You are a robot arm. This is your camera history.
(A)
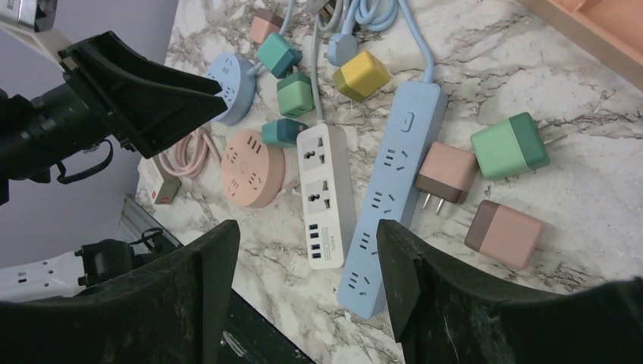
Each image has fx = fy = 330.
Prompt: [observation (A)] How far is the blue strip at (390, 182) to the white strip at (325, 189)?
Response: 0.079m

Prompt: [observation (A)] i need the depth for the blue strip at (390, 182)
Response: 0.309m

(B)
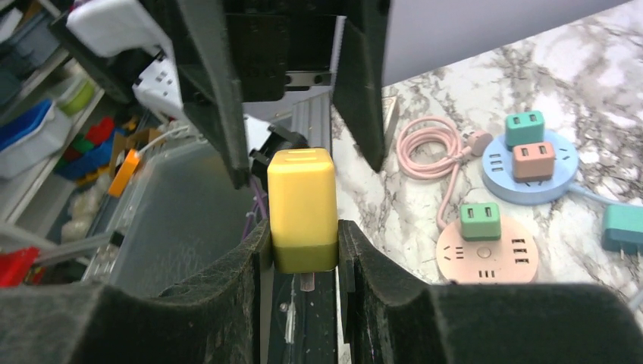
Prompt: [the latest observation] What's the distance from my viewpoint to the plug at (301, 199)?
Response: 0.121m

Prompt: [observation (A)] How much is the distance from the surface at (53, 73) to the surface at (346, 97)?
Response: 0.598m

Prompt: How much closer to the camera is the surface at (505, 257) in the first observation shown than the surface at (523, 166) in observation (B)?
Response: 0.138m

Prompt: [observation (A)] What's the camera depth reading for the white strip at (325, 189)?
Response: 0.357m

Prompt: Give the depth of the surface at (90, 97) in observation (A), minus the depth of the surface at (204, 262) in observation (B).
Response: -0.323m

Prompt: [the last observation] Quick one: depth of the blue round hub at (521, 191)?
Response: 0.402m

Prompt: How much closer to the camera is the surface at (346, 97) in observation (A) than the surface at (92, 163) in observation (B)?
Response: 1.766m

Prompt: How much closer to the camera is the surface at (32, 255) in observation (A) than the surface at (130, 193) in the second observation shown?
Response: 0.166m

